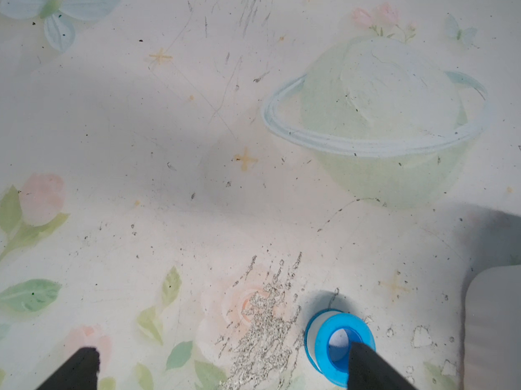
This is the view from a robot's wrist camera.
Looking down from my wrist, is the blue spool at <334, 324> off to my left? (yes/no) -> no
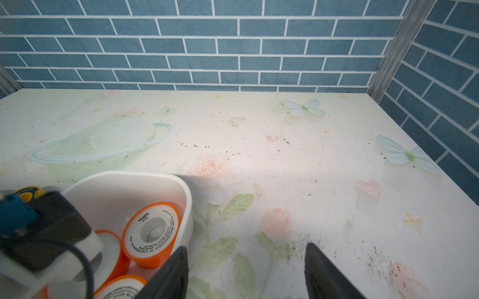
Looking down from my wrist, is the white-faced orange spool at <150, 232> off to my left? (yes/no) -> yes
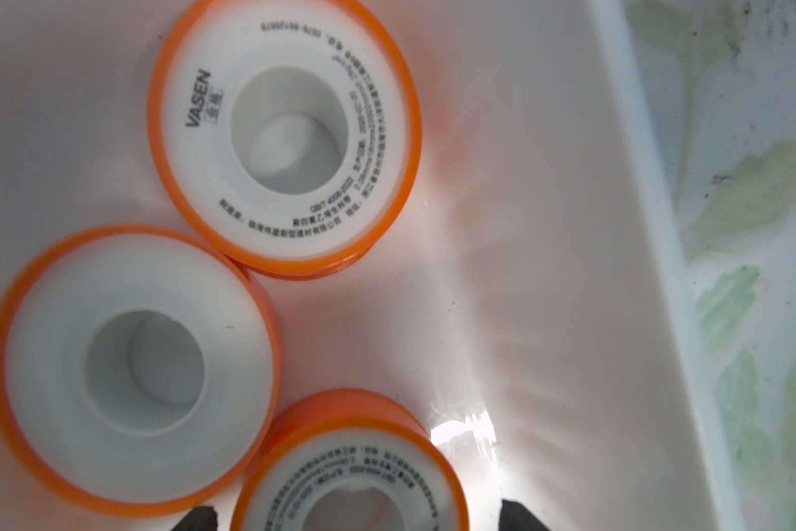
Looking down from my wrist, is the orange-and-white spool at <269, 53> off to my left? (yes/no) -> yes
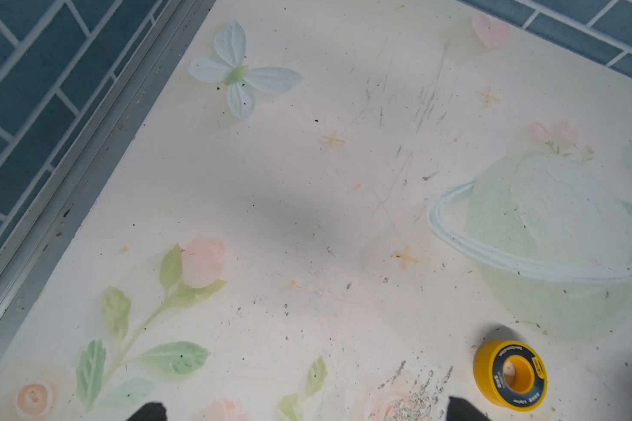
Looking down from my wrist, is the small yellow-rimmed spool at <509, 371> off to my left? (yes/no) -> no
